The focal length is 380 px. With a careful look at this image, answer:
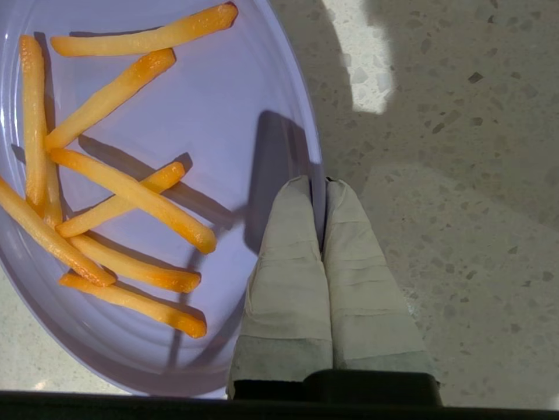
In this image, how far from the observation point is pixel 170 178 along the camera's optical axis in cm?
17.0

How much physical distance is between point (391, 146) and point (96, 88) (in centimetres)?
14.2

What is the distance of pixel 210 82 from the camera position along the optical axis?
0.514 feet

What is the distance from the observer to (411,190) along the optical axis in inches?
5.55

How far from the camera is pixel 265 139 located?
0.152m

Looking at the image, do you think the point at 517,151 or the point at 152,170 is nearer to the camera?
the point at 517,151

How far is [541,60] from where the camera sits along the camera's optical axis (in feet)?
0.389

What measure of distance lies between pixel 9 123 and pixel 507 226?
0.248 meters

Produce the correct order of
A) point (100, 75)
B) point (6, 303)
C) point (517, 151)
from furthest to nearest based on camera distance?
point (6, 303)
point (100, 75)
point (517, 151)

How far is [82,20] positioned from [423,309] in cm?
20.4

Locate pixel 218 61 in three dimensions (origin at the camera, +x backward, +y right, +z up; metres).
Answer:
(-0.152, -0.025, 0.060)

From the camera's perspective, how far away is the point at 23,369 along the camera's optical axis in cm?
31.7

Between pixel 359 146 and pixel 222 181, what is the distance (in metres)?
0.061

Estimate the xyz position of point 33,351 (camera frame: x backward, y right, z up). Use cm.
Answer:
(-29.9, -19.9, -11.4)

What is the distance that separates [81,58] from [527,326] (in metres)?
0.229

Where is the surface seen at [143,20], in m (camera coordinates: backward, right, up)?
(-0.165, -0.060, 0.084)

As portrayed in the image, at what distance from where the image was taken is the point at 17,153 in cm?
20.8

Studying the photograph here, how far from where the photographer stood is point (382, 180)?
144 millimetres

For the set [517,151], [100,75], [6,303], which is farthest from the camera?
[6,303]

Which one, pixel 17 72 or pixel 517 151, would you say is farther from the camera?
pixel 17 72

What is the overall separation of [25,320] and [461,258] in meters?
0.314

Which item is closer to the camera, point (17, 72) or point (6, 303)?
point (17, 72)

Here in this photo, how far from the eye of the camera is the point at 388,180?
14.3 centimetres
